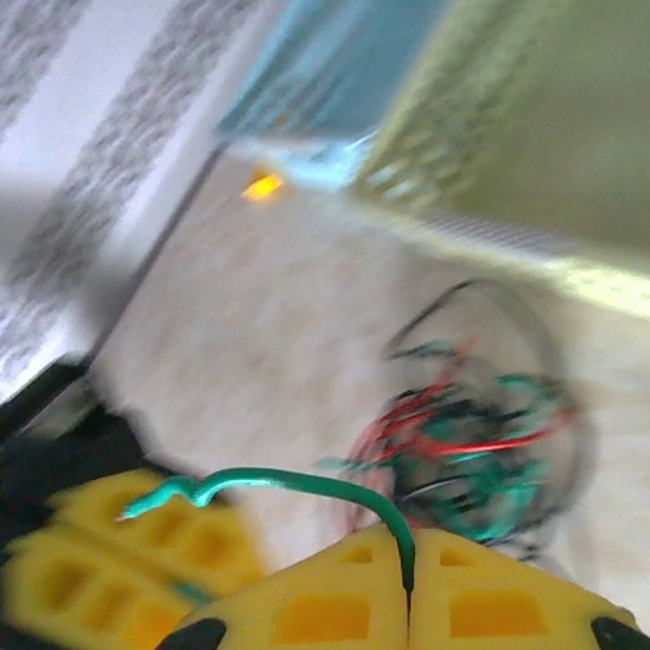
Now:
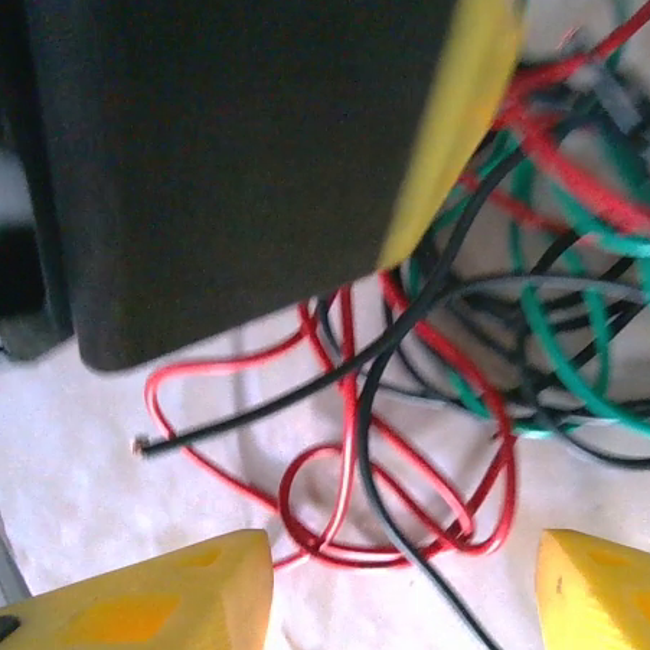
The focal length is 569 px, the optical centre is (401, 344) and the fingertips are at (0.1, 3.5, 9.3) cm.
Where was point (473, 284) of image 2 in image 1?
[412, 492]
